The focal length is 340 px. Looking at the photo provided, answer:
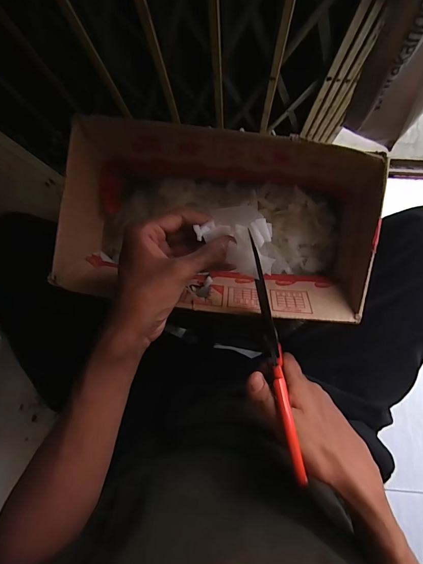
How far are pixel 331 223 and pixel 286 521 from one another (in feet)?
1.060

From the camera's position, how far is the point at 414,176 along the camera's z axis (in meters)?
1.049

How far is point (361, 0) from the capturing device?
0.454 meters

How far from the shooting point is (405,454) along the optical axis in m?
0.994

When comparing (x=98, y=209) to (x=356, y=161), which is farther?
(x=98, y=209)

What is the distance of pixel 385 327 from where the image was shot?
48.3 cm

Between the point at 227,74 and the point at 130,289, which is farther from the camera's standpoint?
the point at 227,74

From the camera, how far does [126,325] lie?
267mm

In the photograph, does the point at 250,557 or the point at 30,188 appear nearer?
the point at 250,557

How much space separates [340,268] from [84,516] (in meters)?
0.358

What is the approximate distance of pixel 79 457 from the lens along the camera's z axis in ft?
0.926

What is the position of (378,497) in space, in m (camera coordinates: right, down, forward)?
(0.135, 0.173, 0.266)

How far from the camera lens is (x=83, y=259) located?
0.386 meters

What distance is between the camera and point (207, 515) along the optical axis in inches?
9.80

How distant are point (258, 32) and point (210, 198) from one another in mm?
290

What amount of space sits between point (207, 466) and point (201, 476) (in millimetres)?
21

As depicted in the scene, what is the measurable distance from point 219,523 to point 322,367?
297 millimetres

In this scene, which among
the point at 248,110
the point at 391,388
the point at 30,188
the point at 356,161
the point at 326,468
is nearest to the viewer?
the point at 326,468

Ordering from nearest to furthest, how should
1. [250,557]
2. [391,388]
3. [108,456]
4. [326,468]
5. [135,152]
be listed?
[250,557]
[326,468]
[108,456]
[135,152]
[391,388]

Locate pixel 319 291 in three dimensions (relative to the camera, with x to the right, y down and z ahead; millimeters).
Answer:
(117, 11, 367)

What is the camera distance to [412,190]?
3.387ft

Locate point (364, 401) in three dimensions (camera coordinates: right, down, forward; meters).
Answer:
(0.212, 0.166, 0.464)

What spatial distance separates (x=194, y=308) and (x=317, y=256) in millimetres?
183
